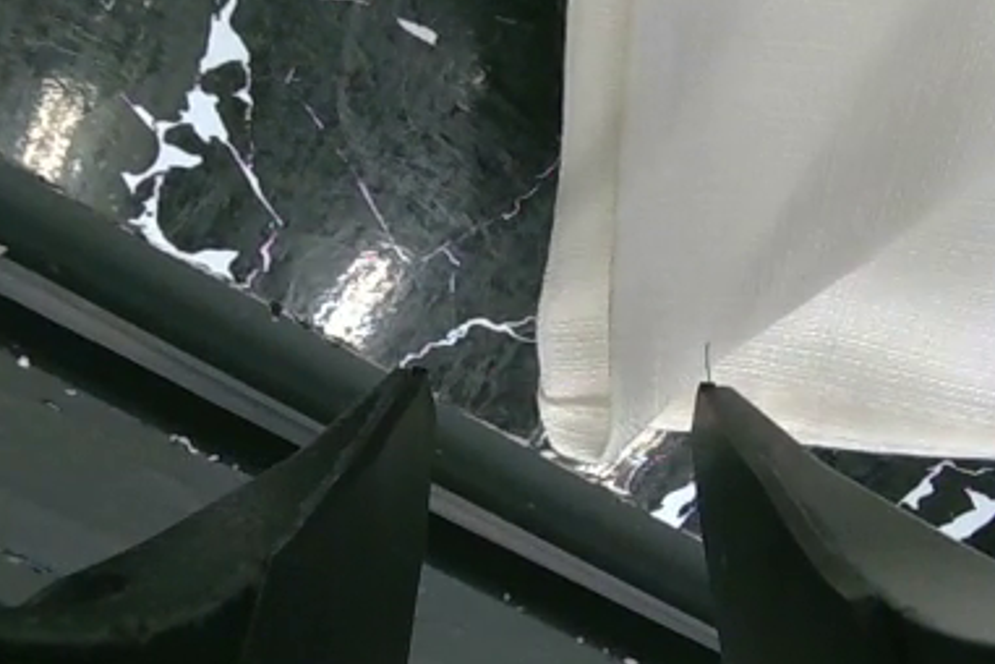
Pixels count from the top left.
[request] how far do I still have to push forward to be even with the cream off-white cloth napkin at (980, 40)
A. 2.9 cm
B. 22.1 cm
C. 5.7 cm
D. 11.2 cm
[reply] A
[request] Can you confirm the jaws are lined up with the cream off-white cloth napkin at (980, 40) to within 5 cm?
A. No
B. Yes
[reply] A
